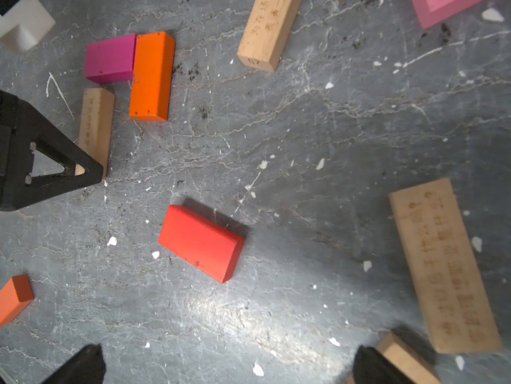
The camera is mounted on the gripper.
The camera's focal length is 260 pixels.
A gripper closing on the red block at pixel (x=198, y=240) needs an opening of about 3 centimetres.
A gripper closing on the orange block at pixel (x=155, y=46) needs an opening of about 3 centimetres.
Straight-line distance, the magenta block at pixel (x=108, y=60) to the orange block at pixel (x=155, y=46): 5 centimetres.
